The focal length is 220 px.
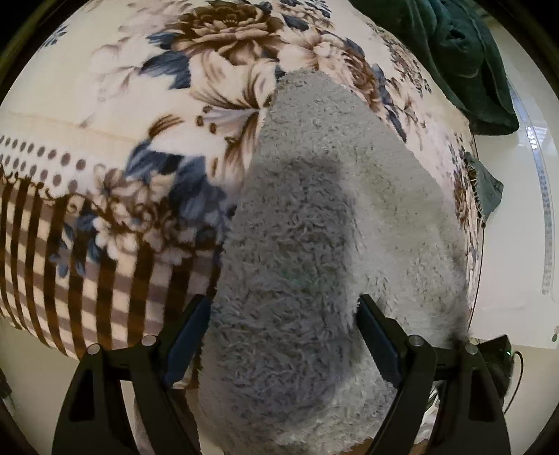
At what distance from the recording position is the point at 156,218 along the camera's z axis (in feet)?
0.48

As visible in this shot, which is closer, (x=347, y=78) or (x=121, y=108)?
(x=121, y=108)

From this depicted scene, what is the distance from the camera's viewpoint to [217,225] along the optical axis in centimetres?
16.7

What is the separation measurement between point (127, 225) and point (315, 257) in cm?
14.1

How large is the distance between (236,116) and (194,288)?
0.513 ft

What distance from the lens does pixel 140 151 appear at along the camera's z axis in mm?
137

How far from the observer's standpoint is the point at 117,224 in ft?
0.43

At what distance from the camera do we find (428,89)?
0.36 metres

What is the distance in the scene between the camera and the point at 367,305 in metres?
0.10

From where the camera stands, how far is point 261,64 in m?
0.18

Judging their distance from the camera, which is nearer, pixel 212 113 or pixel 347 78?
pixel 212 113

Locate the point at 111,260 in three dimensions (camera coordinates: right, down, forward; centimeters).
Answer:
(-13.3, 1.9, 12.8)

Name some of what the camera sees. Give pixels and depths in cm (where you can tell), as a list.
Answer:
- dark green garment [454,52]
- floral blanket [157,104]: 13.9 cm

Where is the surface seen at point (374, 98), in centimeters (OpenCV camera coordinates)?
(14.7, -21.3, 25.7)

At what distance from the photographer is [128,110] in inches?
5.00

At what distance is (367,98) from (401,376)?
1.093ft

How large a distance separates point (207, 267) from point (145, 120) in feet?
0.46

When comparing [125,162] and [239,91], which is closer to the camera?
[125,162]
